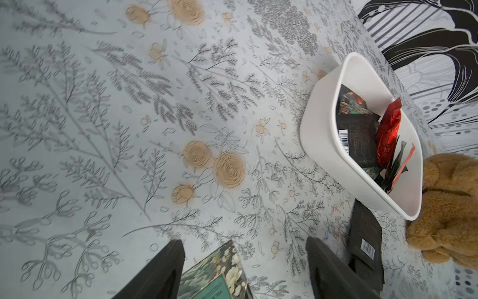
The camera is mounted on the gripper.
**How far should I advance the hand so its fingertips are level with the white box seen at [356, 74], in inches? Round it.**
Estimated 9 in.

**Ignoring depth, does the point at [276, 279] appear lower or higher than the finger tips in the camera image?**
The point at [276, 279] is lower in the camera image.

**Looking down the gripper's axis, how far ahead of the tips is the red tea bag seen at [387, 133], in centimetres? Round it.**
It's 17 cm.

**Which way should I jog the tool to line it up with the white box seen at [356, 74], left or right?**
My answer: right.

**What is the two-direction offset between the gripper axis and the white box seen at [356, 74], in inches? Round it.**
Move 7 in right and 3 in up.

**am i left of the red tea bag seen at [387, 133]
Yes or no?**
Yes

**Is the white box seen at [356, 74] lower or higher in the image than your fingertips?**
The white box seen at [356, 74] is higher in the image.

